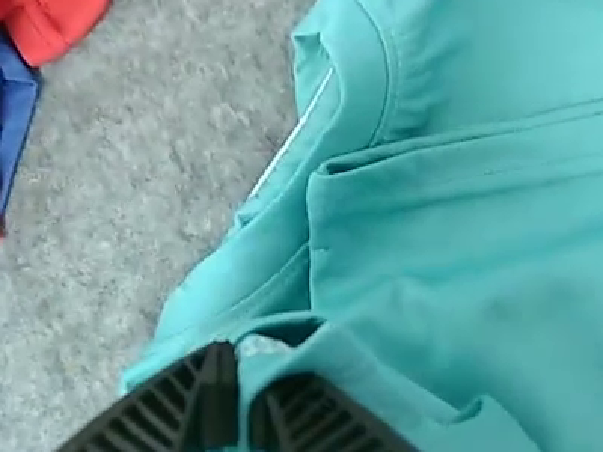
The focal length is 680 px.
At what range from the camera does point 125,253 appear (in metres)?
0.23

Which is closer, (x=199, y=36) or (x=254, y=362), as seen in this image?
(x=254, y=362)

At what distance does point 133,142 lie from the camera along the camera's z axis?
0.771 feet

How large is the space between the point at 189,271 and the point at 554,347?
0.11 metres

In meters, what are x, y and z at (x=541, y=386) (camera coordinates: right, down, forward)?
(0.066, 0.044, 0.193)

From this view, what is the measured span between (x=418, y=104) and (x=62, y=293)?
5.23 inches

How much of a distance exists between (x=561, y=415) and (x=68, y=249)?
163 millimetres

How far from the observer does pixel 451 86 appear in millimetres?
203

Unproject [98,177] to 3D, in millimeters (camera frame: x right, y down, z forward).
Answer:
(-70, -17, 236)

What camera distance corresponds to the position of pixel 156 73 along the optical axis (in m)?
0.24

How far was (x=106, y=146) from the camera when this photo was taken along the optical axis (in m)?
0.24

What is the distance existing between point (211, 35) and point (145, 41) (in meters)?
0.02

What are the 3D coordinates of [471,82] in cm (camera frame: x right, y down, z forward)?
(4.9, -4.2, 20.3)

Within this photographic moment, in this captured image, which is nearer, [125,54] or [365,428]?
[365,428]

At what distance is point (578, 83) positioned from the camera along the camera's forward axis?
20.0 centimetres

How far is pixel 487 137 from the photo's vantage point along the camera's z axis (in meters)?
0.20

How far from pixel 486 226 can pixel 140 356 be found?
116mm

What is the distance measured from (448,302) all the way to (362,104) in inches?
2.38

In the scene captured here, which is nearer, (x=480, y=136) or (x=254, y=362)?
(x=254, y=362)

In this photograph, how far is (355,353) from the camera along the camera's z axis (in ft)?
0.43

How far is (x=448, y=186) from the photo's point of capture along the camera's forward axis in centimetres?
19.9
